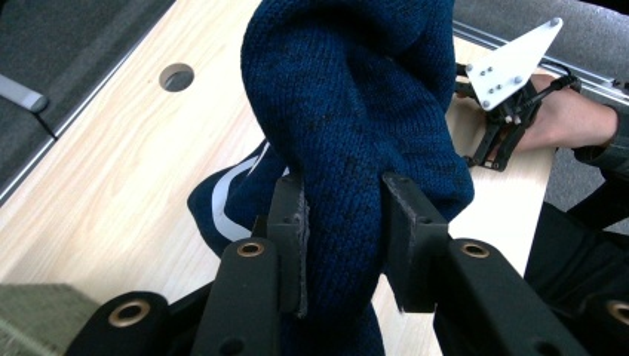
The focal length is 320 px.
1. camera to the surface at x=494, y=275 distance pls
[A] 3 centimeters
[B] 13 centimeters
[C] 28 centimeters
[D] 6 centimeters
D
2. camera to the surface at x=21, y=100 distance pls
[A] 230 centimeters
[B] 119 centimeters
B
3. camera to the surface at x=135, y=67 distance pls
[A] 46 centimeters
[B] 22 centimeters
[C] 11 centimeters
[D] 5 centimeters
A
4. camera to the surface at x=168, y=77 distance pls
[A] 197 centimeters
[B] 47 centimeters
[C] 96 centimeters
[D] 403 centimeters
B
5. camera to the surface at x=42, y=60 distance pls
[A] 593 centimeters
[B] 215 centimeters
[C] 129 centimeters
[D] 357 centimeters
C
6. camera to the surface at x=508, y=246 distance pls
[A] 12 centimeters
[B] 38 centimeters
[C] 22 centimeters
B
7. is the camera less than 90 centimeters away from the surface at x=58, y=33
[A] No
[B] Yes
A
